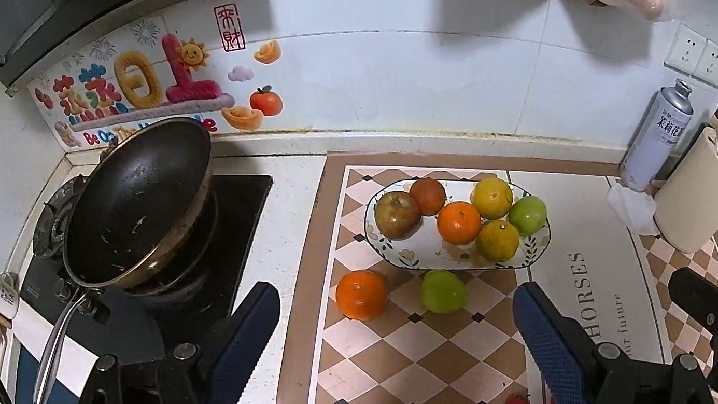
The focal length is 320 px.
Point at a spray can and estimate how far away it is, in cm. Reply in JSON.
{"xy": [641, 167], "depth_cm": 47.6}
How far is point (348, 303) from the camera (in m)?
0.36
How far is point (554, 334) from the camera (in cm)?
7.7
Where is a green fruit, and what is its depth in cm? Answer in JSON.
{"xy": [442, 291], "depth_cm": 36.0}
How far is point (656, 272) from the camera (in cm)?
39.9
